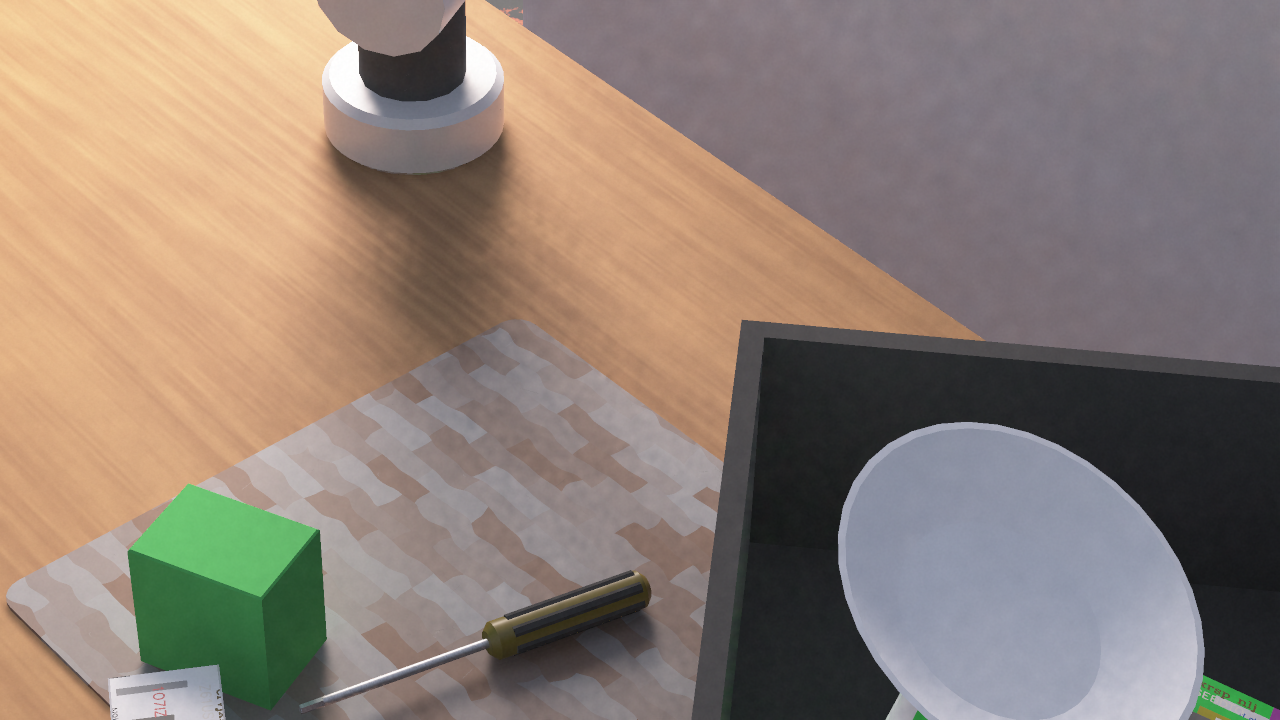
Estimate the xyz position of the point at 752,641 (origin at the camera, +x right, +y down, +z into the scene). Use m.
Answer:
(0.048, 0.120, 1.184)

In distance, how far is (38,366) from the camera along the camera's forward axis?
4.322 ft

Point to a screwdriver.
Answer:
(528, 628)

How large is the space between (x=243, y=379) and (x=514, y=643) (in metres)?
0.228

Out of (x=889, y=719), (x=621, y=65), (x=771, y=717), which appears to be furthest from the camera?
(x=621, y=65)

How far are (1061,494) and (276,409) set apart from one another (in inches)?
15.62

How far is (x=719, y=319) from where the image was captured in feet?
4.458

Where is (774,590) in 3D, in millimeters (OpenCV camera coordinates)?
(58, 100, 1208)

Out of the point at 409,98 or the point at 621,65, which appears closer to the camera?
the point at 409,98

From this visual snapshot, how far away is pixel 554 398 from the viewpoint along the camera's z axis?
1.307 m

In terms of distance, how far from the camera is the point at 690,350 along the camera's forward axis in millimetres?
1340

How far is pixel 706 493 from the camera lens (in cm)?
125.9

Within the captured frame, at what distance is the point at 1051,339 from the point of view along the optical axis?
5.218ft

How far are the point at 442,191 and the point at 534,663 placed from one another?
34.1 cm

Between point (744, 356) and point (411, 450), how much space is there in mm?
201

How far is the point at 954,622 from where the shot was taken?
41.11 inches

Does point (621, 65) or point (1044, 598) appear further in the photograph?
point (621, 65)

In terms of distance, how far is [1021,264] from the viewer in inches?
62.35
